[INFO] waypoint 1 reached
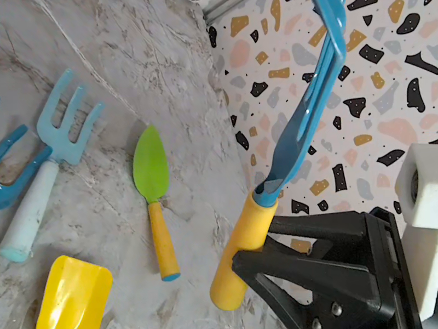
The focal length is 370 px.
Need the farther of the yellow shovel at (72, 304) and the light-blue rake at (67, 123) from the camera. light-blue rake
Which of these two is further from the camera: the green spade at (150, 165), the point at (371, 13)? point at (371, 13)
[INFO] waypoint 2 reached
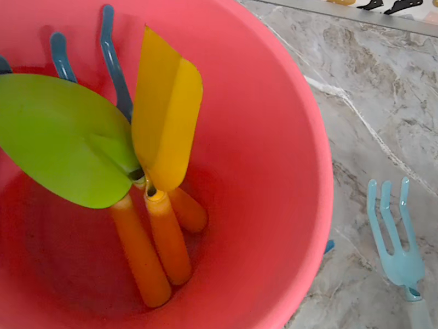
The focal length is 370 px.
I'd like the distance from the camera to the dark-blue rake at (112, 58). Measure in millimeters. 241
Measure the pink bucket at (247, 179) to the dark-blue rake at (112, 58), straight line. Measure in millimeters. 123
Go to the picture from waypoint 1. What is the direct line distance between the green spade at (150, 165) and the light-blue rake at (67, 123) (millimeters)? 130
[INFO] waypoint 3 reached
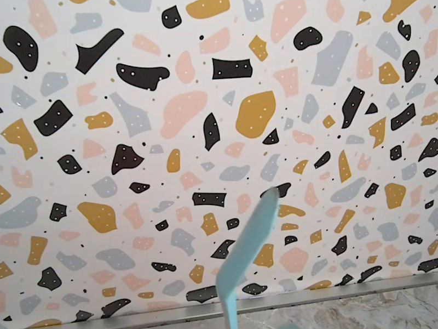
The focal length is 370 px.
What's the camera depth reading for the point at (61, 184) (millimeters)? 471
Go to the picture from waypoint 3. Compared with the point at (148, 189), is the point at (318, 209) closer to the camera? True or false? false
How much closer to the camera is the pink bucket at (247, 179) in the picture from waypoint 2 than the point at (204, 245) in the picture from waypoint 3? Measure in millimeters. 304
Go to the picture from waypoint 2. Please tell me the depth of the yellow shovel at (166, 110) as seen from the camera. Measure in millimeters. 208
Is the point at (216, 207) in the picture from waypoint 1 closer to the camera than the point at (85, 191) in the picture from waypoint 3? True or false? false
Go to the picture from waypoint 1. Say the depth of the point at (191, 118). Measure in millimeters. 664
